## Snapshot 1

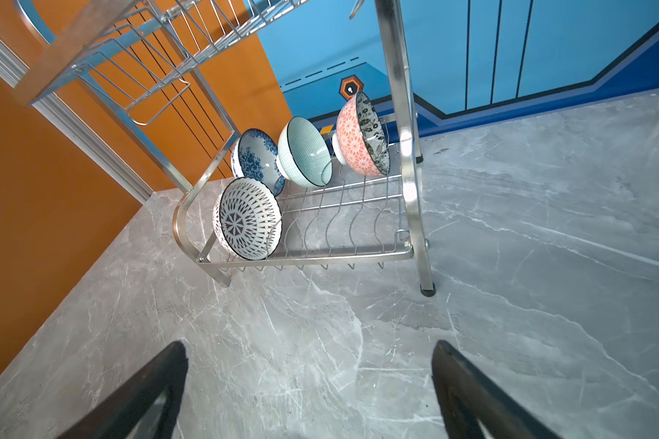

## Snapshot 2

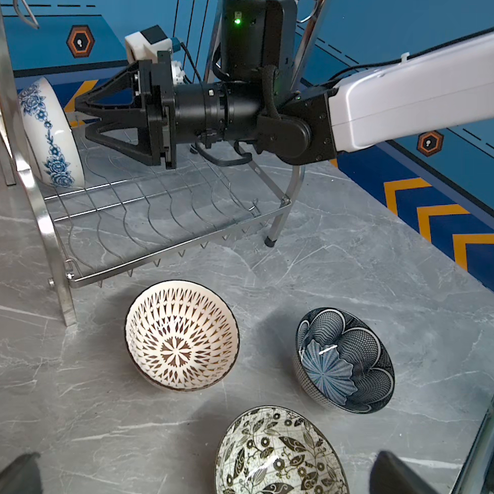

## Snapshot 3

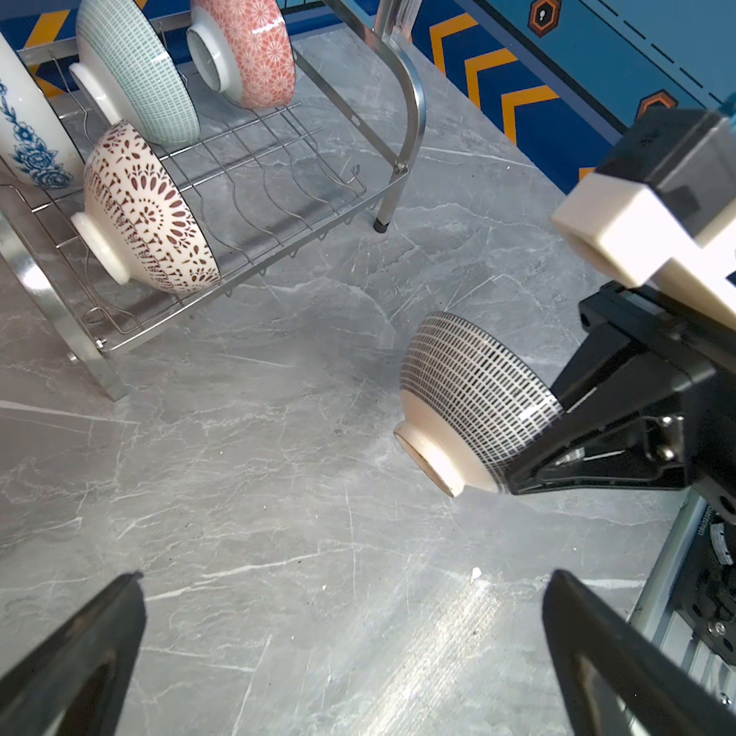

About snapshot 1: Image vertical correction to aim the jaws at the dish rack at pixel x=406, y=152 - up
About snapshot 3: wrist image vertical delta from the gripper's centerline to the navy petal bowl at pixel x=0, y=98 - up: 11cm
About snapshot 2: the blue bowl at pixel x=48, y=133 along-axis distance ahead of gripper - 33cm
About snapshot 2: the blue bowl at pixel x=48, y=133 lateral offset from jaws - left: 17cm
